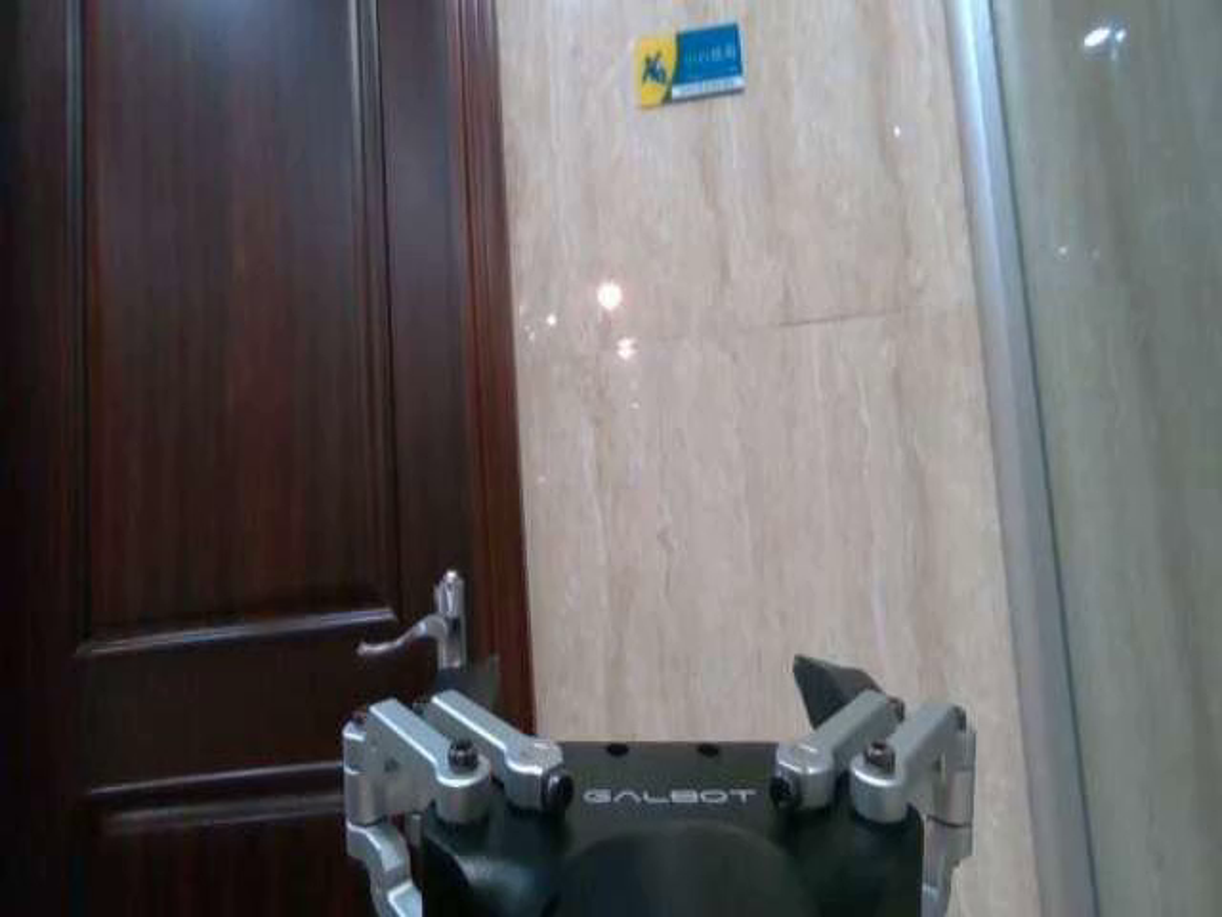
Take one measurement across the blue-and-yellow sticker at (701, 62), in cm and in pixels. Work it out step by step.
Physical span ≈ 12.1 cm
Edges: (636, 74), (741, 56)
Span in the image = sqrt((741 - 636)^2 + (74 - 56)^2) = 107 px
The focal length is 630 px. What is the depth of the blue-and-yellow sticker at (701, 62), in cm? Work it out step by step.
Distance = focal length * physical span / span in the image = 630 * 12.1 / 107 = 71.2 cm
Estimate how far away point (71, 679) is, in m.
0.831
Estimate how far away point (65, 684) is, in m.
0.832
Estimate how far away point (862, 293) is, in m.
0.686
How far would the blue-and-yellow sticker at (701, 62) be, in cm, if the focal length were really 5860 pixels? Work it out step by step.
Distance = focal length * physical span / span in the image = 5860 * 12.1 / 107 = 662.7 cm
